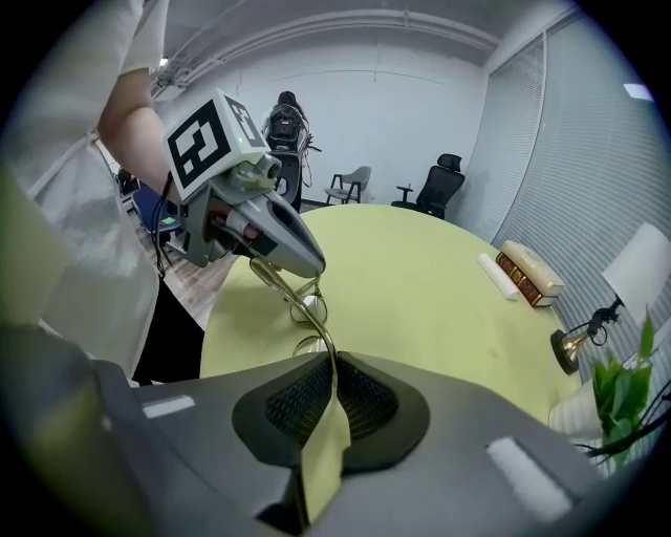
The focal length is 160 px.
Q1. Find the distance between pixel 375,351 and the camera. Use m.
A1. Around 0.183 m.

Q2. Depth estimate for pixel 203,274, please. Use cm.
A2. That's 124.6 cm.

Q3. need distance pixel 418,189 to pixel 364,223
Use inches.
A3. Estimated: 81.7 in.

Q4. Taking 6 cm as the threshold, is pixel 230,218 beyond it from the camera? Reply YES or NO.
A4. YES.

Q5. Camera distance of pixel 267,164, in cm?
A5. 13.0 cm.

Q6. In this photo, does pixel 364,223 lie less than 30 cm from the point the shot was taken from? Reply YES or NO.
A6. NO.

